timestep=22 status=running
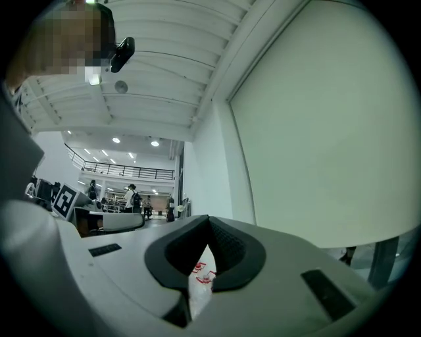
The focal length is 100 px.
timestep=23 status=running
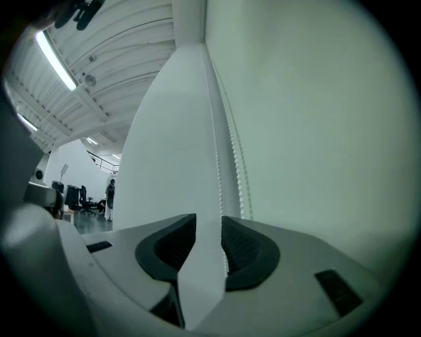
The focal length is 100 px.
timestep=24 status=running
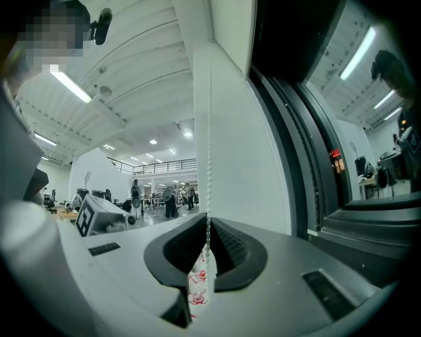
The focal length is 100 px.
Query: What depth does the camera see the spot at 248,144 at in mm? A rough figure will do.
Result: approx. 268 millimeters
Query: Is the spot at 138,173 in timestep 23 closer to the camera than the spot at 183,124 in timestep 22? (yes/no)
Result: yes
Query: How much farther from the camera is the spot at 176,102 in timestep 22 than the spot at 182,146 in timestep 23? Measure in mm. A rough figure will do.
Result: 1257 millimeters
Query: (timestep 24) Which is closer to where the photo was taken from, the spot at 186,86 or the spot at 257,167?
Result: the spot at 257,167
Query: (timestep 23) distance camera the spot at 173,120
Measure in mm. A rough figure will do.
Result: approx. 196 millimeters
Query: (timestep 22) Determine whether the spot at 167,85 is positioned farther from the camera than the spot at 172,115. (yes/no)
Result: no
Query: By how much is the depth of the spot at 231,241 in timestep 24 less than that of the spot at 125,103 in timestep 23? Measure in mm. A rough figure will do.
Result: 1222 millimeters
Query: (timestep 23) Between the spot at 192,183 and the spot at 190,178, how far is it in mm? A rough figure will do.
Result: approx. 8 millimeters
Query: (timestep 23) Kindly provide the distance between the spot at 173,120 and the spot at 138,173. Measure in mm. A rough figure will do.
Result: approx. 132 millimeters
